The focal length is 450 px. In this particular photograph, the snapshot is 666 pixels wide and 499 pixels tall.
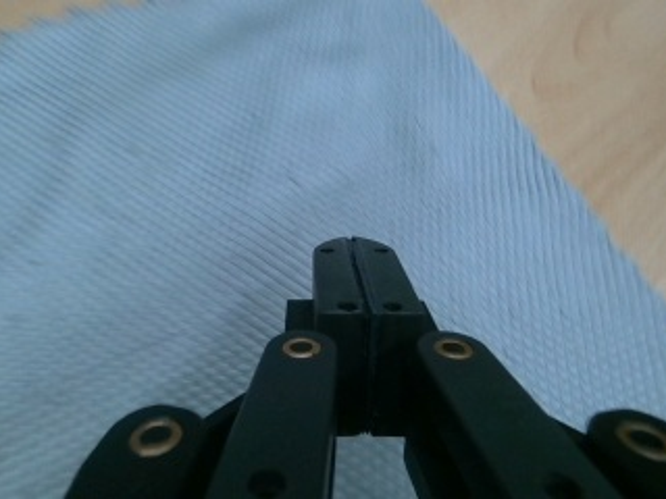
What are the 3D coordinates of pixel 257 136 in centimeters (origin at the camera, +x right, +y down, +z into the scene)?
(-2.6, -3.9, 15.5)

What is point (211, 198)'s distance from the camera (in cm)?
14.2

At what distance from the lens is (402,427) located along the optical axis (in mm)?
81

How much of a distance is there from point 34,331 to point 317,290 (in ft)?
0.29

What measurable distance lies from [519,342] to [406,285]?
0.211ft

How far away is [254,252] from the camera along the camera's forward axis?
0.447ft

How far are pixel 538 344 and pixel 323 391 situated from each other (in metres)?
0.10

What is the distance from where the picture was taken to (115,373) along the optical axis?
117 mm

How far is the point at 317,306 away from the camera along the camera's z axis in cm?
8.0

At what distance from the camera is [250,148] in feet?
0.50

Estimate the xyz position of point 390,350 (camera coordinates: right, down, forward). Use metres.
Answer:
(0.010, 0.017, 0.079)

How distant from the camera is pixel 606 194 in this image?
0.529 feet

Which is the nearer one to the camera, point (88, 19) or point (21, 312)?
point (21, 312)

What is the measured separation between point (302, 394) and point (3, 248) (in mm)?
116

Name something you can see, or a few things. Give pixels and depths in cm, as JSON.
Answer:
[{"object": "cloth", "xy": [123, 208], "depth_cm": 13.7}]

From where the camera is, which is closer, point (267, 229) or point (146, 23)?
point (267, 229)

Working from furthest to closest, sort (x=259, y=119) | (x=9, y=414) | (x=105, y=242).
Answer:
(x=259, y=119), (x=105, y=242), (x=9, y=414)

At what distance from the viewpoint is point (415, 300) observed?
83 millimetres
